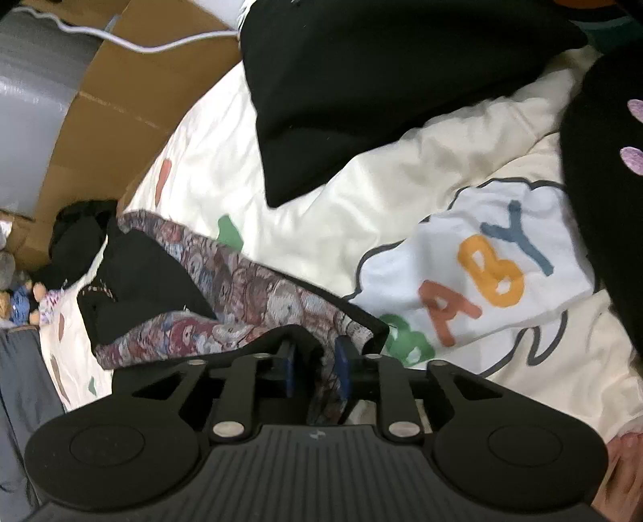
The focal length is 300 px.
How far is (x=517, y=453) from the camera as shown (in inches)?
1.68

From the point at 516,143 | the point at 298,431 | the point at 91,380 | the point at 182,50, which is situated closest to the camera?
the point at 298,431

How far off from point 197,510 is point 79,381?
2.043 feet

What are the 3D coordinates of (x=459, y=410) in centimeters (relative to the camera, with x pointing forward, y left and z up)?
(6.1, -3.4, -3.3)

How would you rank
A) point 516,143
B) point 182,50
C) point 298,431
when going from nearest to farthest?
point 298,431, point 516,143, point 182,50

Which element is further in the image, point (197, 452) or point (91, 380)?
point (91, 380)

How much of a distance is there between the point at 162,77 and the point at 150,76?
0.075 feet

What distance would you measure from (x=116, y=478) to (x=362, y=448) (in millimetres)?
49

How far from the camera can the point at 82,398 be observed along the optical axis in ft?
1.29

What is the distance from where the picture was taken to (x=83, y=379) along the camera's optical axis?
16.28 inches

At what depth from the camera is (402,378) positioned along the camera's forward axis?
8.3 cm

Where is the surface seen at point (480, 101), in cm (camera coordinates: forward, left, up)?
(17.0, -11.8, 12.6)

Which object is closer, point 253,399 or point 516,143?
point 253,399

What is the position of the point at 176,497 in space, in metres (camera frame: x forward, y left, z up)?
(0.035, 0.024, -0.038)

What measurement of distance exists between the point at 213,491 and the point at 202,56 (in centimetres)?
49.9

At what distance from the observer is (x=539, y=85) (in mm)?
146

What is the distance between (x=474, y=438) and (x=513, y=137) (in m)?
0.20

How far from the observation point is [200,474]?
0.04 meters

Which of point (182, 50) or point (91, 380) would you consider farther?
point (91, 380)

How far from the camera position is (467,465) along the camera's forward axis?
0.142 ft

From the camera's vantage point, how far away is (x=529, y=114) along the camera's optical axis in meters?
0.15

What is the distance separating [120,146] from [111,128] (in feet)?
0.18

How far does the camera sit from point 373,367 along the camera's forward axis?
98 millimetres
